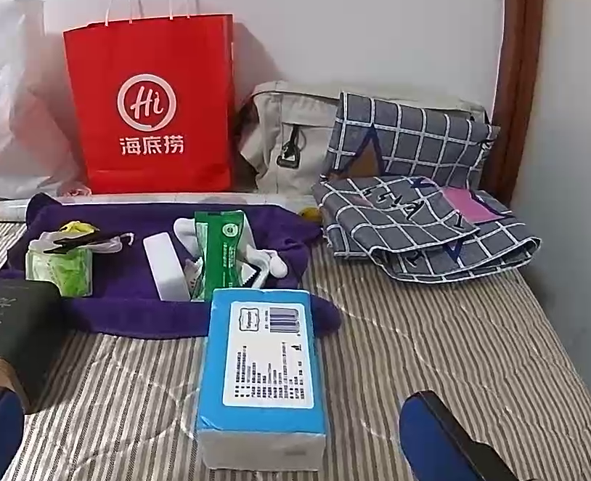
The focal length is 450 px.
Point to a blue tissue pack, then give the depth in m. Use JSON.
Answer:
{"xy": [262, 373], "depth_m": 0.322}

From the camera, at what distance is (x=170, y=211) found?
58.3 centimetres

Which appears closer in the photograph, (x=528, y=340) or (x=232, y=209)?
(x=528, y=340)

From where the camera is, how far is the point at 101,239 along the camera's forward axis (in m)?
0.500

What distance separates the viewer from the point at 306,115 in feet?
2.045

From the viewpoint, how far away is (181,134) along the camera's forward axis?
61.8 cm

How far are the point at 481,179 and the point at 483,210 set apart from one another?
0.742 ft

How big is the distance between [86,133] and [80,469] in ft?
1.607

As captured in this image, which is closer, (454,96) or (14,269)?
(14,269)

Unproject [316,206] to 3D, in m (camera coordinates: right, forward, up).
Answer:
(0.030, 0.612, 0.046)

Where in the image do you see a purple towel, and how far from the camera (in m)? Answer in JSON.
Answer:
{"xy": [124, 301], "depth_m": 0.408}

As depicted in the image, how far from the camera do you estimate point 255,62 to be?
68.9 centimetres

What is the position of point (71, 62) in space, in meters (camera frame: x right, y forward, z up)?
(-0.307, 0.545, 0.260)

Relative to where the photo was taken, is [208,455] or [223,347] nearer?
[208,455]

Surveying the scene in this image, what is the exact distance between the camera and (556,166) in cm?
64.8

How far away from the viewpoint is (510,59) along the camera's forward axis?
0.683 metres

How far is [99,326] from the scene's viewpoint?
16.31 inches

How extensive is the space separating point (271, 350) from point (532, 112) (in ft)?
2.138

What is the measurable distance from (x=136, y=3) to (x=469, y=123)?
21.37 inches

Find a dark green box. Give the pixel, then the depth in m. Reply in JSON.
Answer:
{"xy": [4, 341], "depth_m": 0.311}
